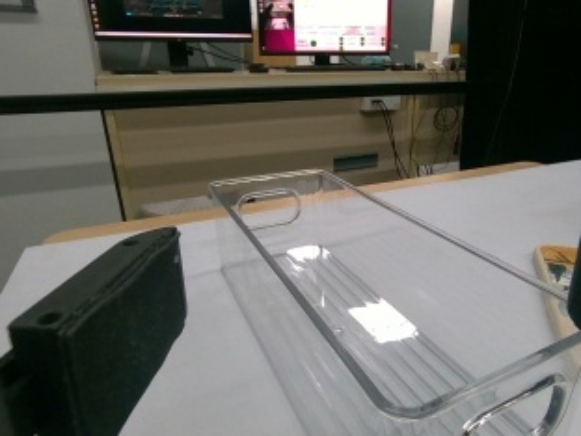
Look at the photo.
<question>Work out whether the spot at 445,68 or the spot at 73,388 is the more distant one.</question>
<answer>the spot at 445,68</answer>
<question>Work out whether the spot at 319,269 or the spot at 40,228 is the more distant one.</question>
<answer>the spot at 40,228</answer>
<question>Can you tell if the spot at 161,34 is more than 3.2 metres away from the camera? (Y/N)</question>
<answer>N</answer>
